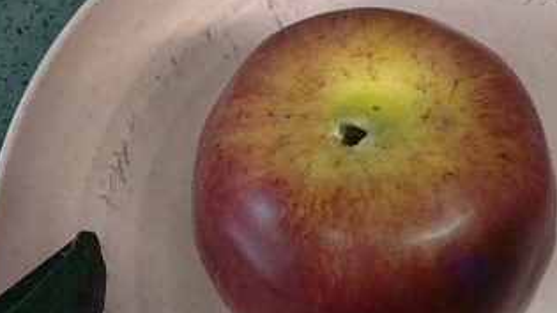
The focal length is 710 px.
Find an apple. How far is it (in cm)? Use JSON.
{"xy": [375, 197], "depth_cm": 12.0}
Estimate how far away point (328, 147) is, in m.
0.125
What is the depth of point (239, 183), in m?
0.125
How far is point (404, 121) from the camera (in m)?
0.127
